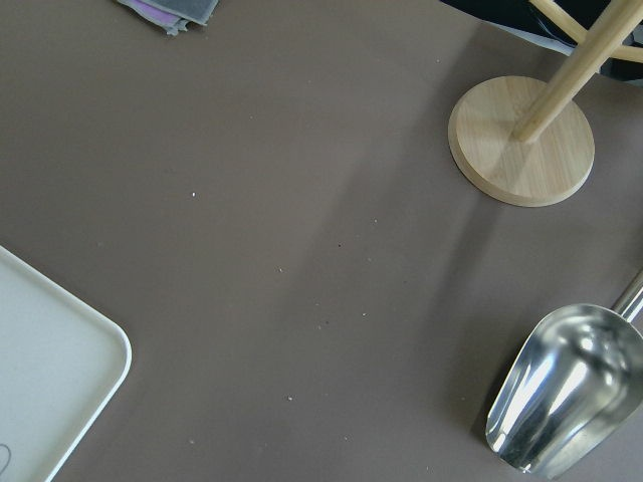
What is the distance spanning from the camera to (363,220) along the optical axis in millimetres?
441

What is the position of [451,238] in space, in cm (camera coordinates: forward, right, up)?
(43.8, 12.1, 0.1)

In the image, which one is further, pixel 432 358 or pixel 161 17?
pixel 161 17

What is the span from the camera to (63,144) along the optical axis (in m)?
0.458

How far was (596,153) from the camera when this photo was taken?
474 millimetres

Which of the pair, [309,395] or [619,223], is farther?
[619,223]

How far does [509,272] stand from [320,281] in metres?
0.174

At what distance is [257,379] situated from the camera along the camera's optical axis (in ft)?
1.275

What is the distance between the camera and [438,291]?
16.53 inches

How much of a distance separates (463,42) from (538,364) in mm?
349

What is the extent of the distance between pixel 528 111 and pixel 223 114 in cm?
29.8

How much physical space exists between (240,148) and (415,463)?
0.325 meters

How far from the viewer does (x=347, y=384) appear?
1.280ft

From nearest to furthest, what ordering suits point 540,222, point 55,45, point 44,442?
1. point 44,442
2. point 540,222
3. point 55,45

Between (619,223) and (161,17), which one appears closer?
(619,223)

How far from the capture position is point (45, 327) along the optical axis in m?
0.396

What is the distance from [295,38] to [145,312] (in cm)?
32.9

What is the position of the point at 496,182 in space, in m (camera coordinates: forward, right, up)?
(0.446, 0.167, 0.055)

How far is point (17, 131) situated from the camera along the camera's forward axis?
1.513ft

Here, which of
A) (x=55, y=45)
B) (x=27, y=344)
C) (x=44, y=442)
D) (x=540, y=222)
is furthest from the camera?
(x=55, y=45)

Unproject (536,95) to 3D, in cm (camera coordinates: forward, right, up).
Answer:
(48.1, 22.1, 14.9)

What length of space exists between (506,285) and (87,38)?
0.502 m

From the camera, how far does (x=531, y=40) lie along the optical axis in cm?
52.3
